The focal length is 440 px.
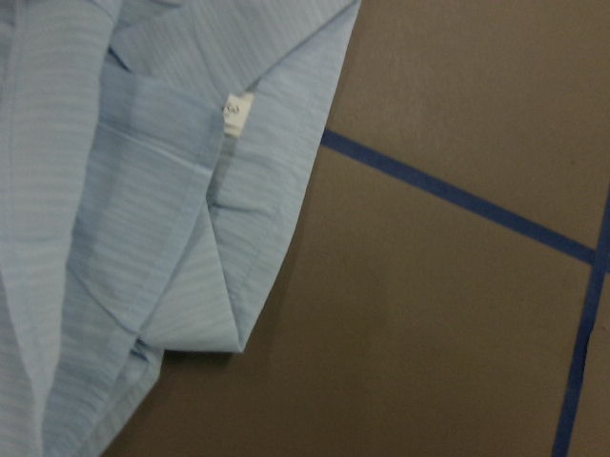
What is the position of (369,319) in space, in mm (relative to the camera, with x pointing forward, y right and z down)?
(227, 32, 48)

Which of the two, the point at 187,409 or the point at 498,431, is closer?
the point at 187,409

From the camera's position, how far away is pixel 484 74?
269mm

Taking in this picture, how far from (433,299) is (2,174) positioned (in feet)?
0.706

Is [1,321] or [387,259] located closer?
[1,321]

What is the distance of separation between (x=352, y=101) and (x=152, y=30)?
10.9cm

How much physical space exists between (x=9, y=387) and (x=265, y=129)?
0.537ft

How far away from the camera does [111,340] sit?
0.635 feet

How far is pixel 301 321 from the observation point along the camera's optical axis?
21.9 cm

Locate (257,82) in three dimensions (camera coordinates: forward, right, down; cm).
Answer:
(23.1, -2.5, -7.6)

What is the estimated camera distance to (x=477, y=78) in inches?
10.52

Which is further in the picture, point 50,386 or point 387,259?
point 387,259

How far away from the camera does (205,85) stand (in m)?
0.223

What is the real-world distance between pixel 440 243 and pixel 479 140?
69mm

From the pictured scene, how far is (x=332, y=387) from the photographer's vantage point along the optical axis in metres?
0.217

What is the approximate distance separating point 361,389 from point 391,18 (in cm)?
20.9

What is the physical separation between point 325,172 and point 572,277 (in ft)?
0.526

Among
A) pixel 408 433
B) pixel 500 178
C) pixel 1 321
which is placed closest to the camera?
pixel 1 321

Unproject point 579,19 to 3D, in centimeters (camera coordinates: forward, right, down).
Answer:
(29.5, 18.4, -14.0)

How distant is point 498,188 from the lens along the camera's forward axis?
258mm

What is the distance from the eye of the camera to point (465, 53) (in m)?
0.268

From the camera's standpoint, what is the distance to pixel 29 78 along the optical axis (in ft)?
0.651

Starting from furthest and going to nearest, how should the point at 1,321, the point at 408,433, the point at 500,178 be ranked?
1. the point at 500,178
2. the point at 408,433
3. the point at 1,321
